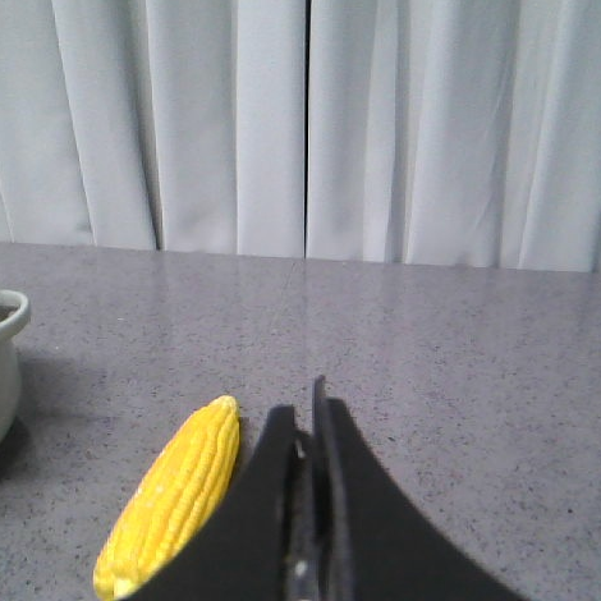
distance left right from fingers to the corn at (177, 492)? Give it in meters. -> left by 0.072 m
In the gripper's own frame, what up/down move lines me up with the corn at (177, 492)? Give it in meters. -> down by 0.166 m
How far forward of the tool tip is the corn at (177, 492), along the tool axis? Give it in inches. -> 7.6 in
